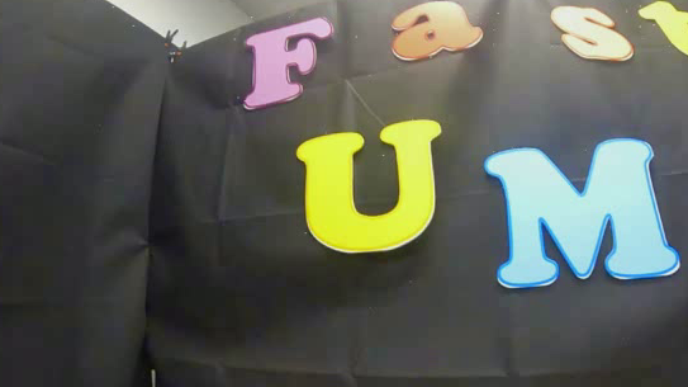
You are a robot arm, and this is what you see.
So how far away from us is the spot at x=342, y=133 in this picture?
Answer:
I'd say 96.0 cm.
Depth of the spot at x=43, y=100 from the viewer?
Answer:
81.3 cm or so.
Which of the spot at x=406, y=307 and the spot at x=295, y=244 is at the front, depth-wise?
Answer:
That would be the spot at x=406, y=307.
how far is it the spot at x=221, y=352 to the spot at x=265, y=374
Answer:
~13.2 cm
Which is nearer to the camera, would you say: the spot at x=511, y=343 or the spot at x=221, y=352?
Answer:
It looks like the spot at x=511, y=343 is nearer.
Give me the depth of the spot at x=265, y=374.
Answer:
Close to 78.4 cm.
